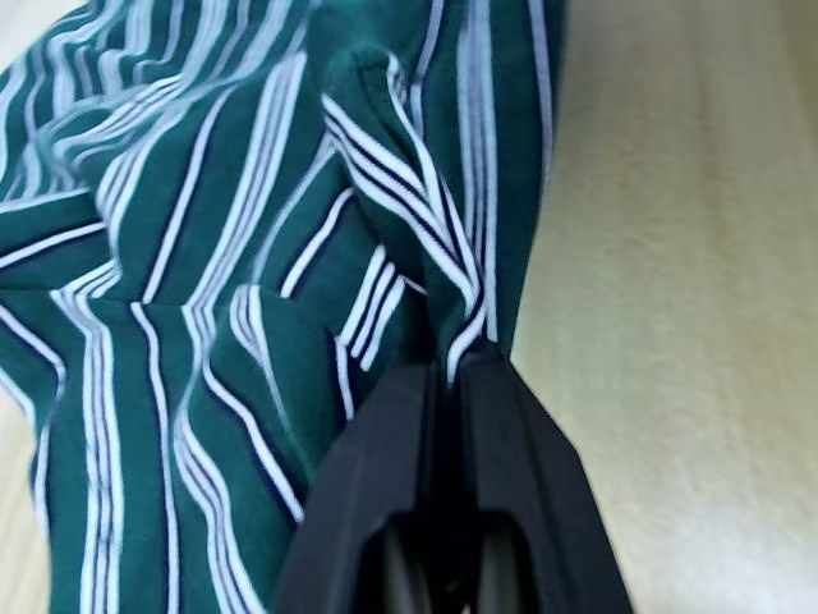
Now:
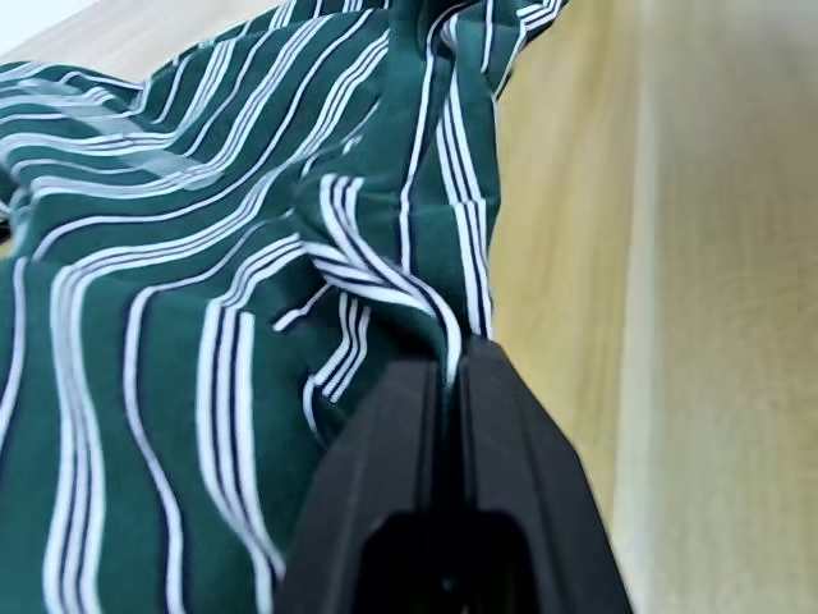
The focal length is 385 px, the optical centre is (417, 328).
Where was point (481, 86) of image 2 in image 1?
out of view
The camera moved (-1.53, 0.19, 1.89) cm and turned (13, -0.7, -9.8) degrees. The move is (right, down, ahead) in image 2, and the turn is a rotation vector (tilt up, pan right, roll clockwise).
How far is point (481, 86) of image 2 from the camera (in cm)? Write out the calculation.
Same point in image 1: out of view, so can't triangulate
Depth ≈ 17.4 cm
